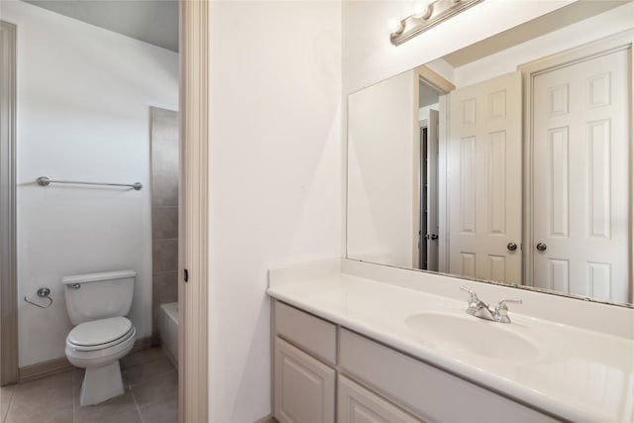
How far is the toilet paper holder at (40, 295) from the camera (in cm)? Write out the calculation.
Edge pixels: (23, 299), (53, 299)
Actual size ≈ 19.8 cm
Apparent size = 53 − 23 = 30 px
Focal length ≈ 290 px
Depth = focal length × actual size ÷ apparent size = 290 × 19.8 ÷ 30 = 191.4 cm
